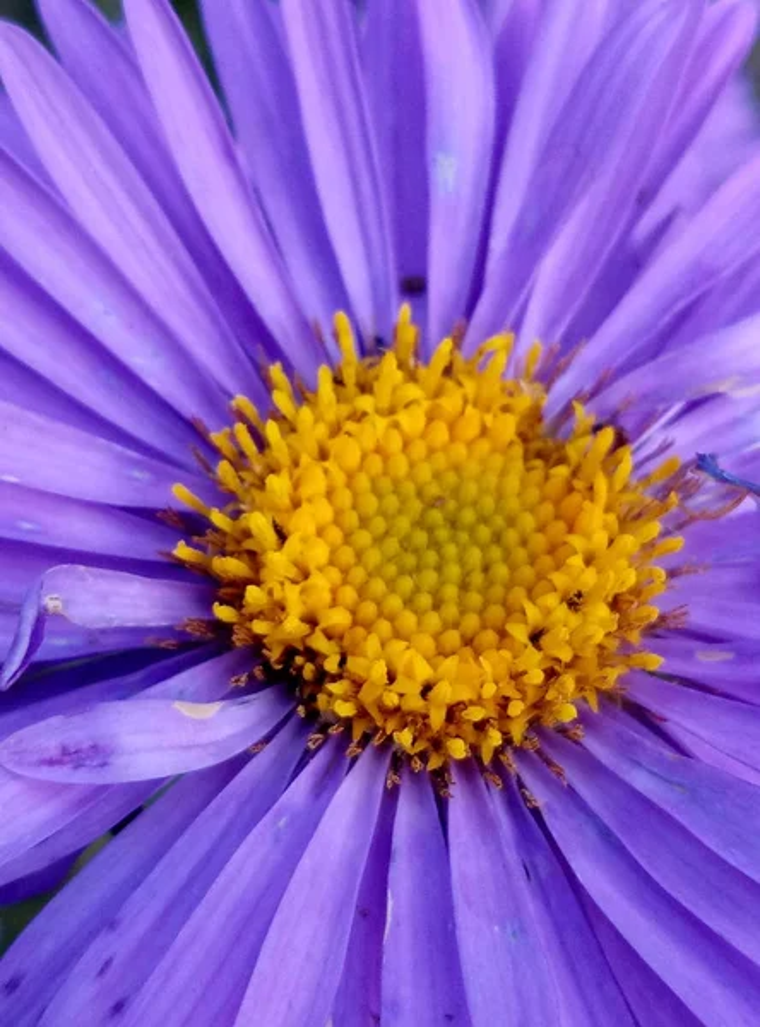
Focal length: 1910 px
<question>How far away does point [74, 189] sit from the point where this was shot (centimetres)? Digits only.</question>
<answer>5</answer>
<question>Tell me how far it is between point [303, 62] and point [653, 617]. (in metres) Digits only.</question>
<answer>0.02</answer>
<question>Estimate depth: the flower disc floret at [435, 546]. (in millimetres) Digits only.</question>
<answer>57</answer>
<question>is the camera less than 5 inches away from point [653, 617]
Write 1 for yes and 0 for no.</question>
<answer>1</answer>
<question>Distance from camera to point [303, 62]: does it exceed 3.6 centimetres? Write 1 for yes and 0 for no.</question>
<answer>1</answer>
